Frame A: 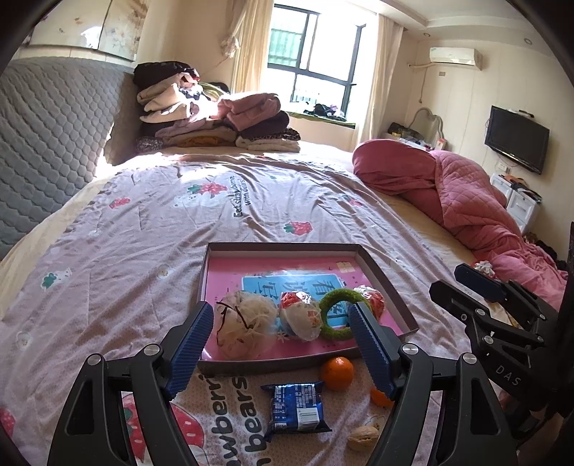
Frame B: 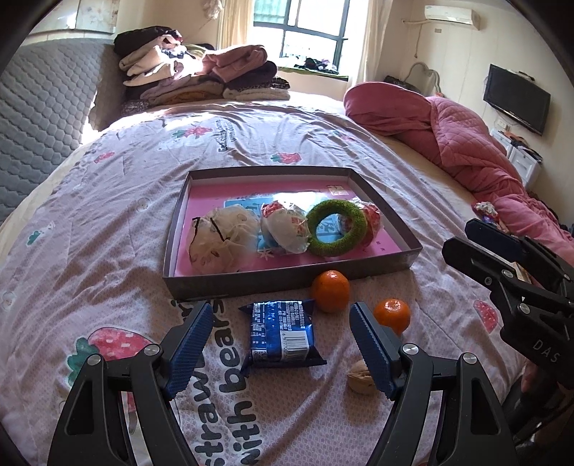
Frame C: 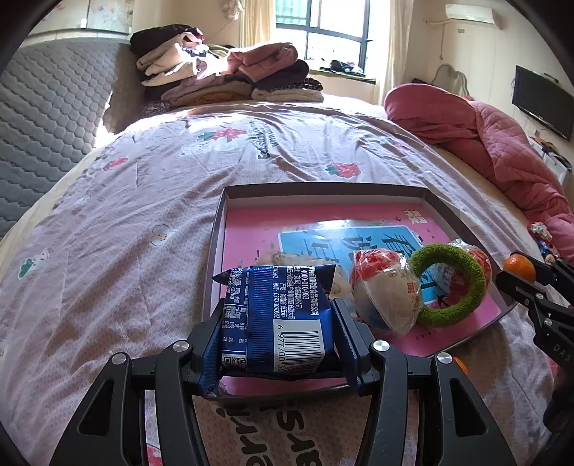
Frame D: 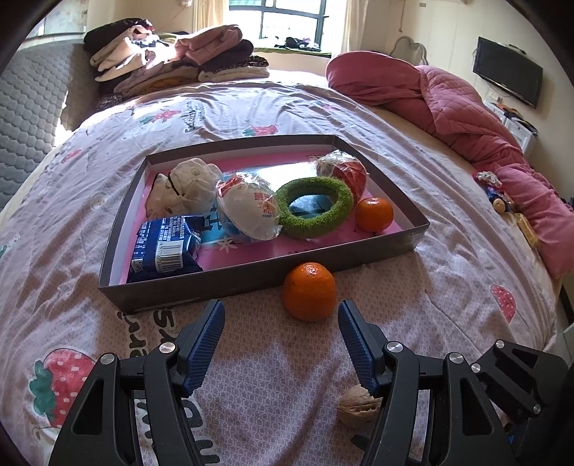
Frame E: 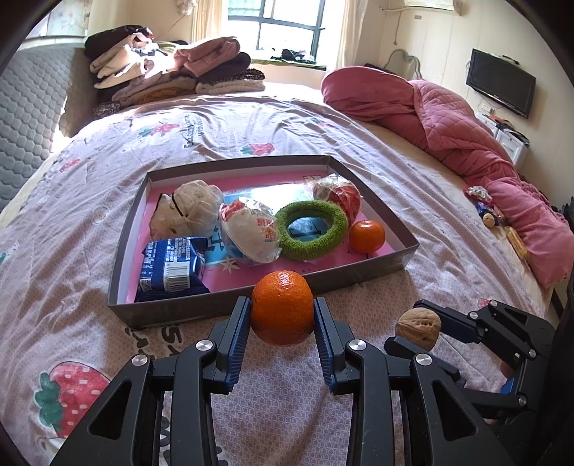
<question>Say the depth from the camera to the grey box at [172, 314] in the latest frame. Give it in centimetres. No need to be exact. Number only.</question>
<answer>15</answer>
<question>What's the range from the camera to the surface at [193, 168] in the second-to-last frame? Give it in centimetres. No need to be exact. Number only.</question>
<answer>19</answer>
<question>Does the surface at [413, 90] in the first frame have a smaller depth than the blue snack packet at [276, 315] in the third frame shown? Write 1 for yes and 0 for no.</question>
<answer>0</answer>
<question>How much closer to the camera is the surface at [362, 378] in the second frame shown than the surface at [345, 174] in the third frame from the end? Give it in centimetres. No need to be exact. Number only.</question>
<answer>21</answer>
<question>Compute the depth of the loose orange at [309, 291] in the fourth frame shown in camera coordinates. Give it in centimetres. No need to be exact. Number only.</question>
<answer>14</answer>
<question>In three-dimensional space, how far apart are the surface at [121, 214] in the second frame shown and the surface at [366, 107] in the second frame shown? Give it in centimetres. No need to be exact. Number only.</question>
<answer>92</answer>
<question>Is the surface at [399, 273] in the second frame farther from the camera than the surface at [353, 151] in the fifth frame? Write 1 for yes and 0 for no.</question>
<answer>0</answer>
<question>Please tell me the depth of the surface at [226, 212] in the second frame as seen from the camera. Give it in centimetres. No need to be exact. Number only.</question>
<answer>22</answer>
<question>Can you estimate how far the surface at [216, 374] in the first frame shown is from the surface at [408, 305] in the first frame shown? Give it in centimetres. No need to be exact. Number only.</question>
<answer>33</answer>
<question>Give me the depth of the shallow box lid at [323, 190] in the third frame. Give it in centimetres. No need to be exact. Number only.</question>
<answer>27</answer>
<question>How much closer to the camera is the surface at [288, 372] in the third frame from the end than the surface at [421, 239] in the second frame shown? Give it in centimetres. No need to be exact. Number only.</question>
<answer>22</answer>
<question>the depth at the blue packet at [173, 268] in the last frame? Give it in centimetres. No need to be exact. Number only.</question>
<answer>16</answer>
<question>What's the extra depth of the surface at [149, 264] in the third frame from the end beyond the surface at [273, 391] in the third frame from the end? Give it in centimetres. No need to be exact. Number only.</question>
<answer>7</answer>
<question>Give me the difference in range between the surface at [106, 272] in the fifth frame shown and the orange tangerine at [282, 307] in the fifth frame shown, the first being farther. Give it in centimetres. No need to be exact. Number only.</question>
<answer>8</answer>
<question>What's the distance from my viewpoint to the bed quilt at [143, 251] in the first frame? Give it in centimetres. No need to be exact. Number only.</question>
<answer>36</answer>
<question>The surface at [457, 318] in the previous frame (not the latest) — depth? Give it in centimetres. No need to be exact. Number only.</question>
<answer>15</answer>
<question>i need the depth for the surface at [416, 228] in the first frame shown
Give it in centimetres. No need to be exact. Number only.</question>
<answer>64</answer>
